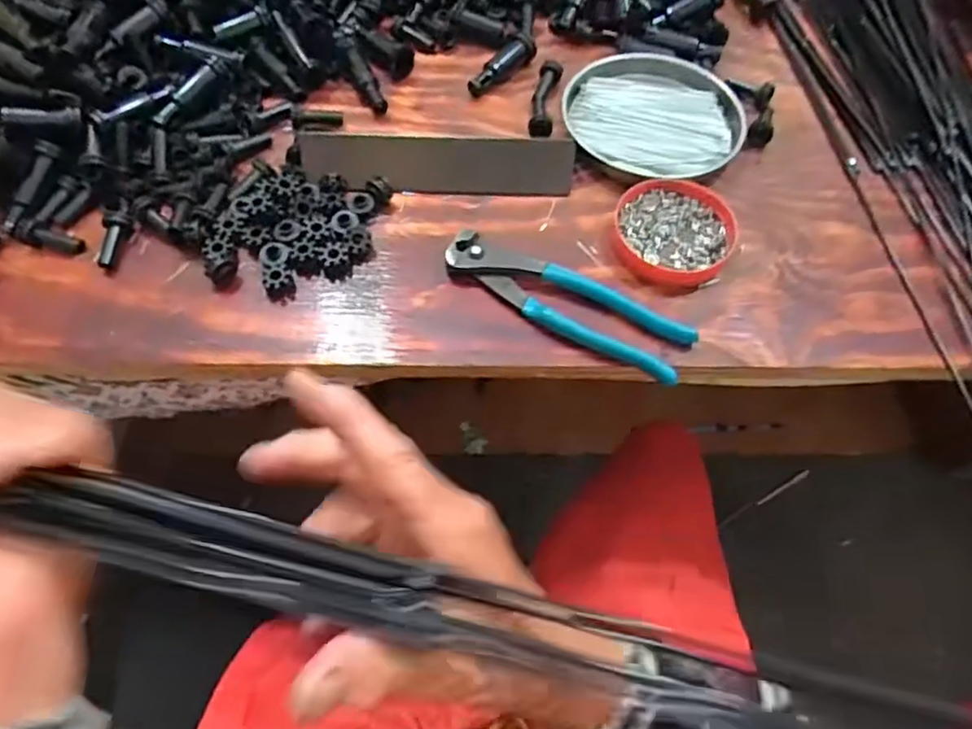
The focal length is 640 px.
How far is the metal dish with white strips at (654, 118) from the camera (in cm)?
48.9
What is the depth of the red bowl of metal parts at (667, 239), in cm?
43.6
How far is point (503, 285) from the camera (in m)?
0.401
